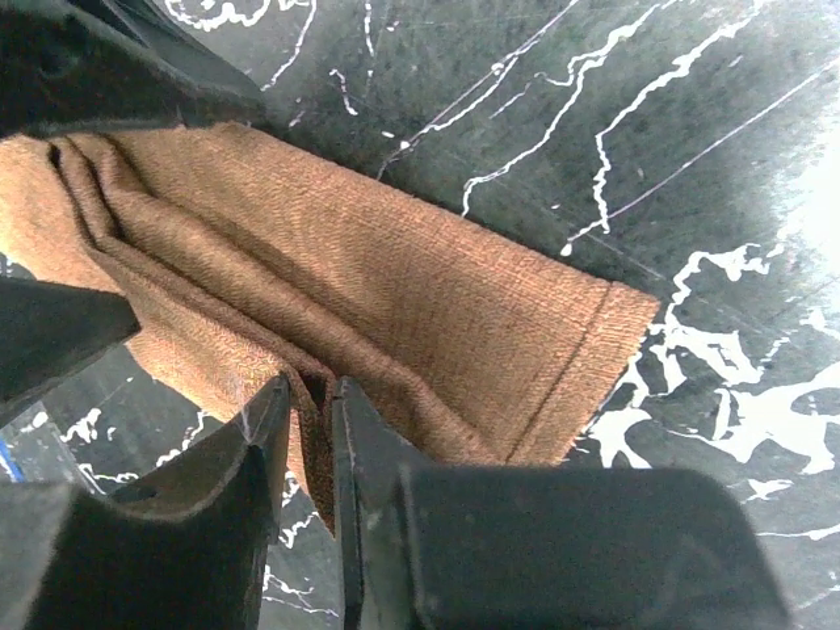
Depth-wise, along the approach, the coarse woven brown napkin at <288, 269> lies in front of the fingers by 3.6 cm.
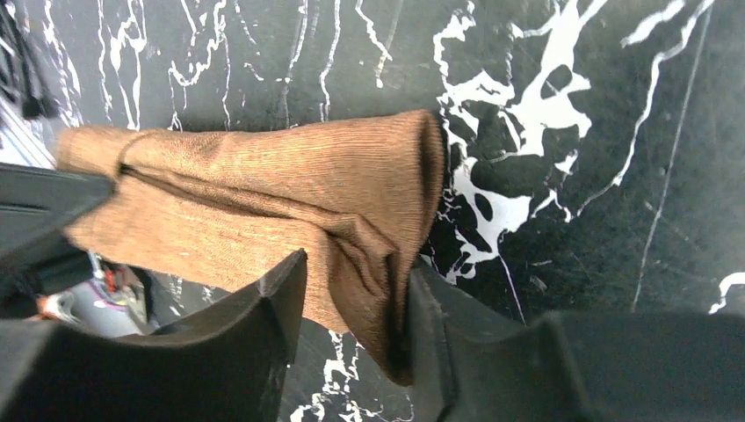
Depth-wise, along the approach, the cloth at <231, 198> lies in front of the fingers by 3.6 cm.
